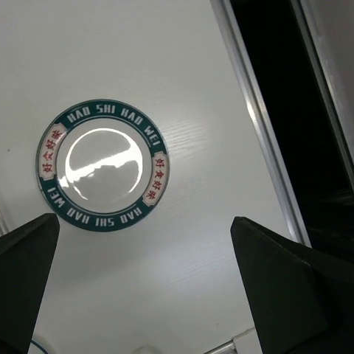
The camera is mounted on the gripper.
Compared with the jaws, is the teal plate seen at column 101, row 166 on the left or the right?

Left

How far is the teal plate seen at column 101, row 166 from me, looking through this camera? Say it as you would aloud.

Forty-one centimetres

